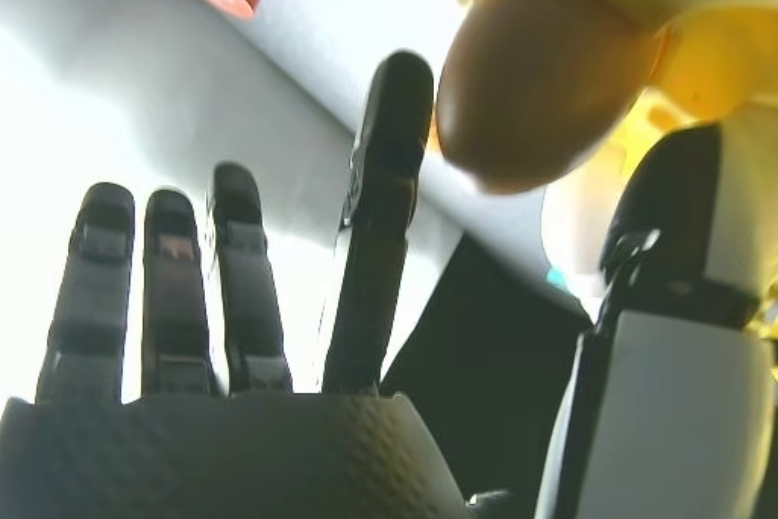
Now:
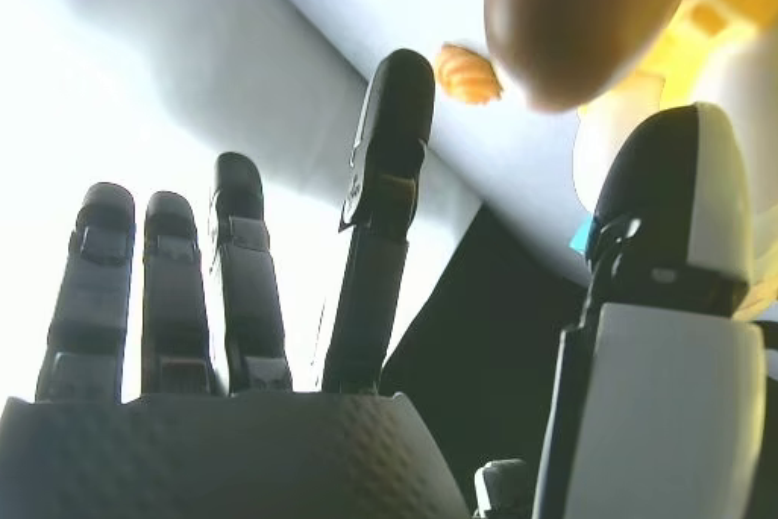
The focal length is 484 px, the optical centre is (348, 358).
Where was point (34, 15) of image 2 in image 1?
[21, 79]
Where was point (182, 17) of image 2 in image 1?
[165, 74]
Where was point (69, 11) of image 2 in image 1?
[55, 73]
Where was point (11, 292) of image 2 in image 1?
[0, 338]
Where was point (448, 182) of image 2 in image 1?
[429, 216]
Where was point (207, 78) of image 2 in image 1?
[189, 129]
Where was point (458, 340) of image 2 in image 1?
[446, 365]
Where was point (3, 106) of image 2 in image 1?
out of view
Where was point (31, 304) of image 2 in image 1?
[20, 349]
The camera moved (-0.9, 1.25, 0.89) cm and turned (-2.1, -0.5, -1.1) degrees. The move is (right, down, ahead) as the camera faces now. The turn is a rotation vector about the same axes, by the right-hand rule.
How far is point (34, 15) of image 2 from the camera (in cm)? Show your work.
Match in image 1: (21, 79)
Lens distortion: too large to triangulate
Depth by eye ~ 23.0 cm
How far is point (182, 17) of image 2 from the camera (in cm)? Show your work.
Match in image 1: (165, 74)
Lens distortion: too large to triangulate
Depth by eye ~ 26.8 cm
